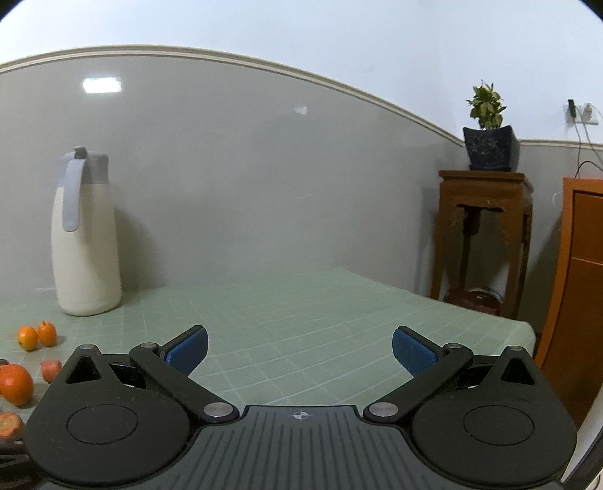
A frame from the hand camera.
Question: Depth check: is the spot at pixel (533, 274) in front of the spot at pixel (131, 306) from the camera's point of view?
Answer: No

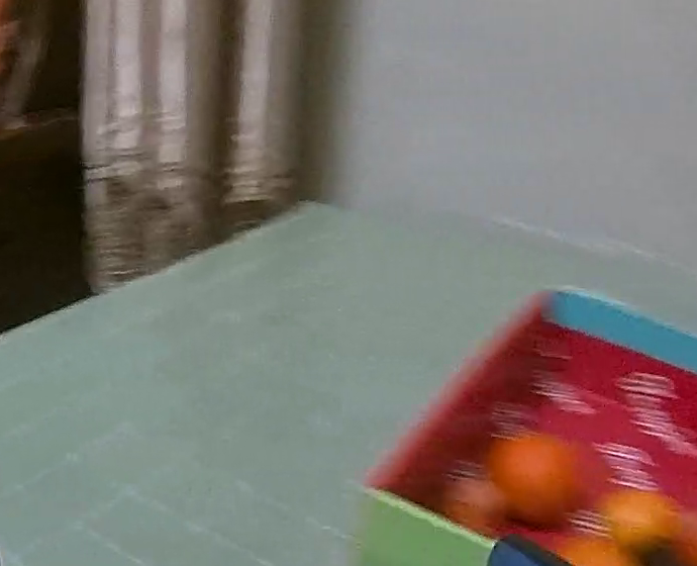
Question: Depth check: is the spot at pixel (115, 123) in front of the spot at pixel (405, 309) from the camera's point of view?
Answer: No

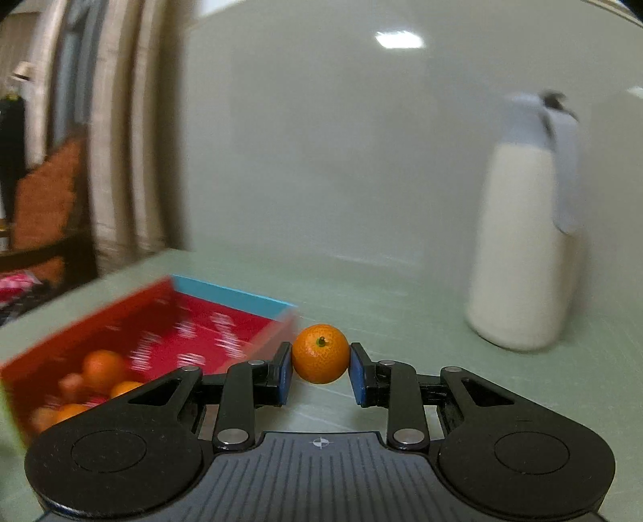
Question: Depth check: is the spot at pixel (201, 265) in front of the spot at pixel (220, 366) from the camera's point of view?
Answer: No

